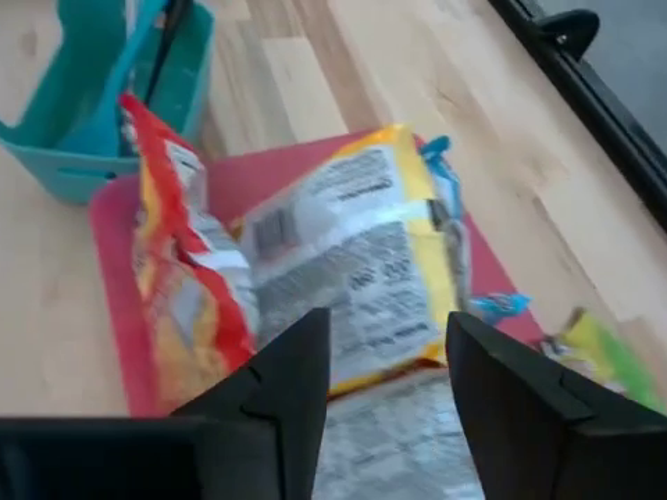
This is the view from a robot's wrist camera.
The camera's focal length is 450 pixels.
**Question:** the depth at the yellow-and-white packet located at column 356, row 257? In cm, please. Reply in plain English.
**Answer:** Measured from the camera, the yellow-and-white packet located at column 356, row 257 is 19.4 cm away.

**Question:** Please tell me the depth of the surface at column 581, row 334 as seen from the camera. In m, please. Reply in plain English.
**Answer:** The z-distance from the camera to the surface at column 581, row 334 is 0.187 m.

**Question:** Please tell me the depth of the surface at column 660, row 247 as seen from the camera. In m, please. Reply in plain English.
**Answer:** Along the camera's viewing axis, the surface at column 660, row 247 is 0.350 m out.

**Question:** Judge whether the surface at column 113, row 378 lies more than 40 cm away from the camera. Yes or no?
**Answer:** No.

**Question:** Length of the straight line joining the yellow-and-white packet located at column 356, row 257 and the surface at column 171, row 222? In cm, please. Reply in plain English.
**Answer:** Between the yellow-and-white packet located at column 356, row 257 and the surface at column 171, row 222, the distance is 7.6 cm.

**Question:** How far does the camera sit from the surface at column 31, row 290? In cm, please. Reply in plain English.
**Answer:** The range from the camera to the surface at column 31, row 290 is 26.2 cm.

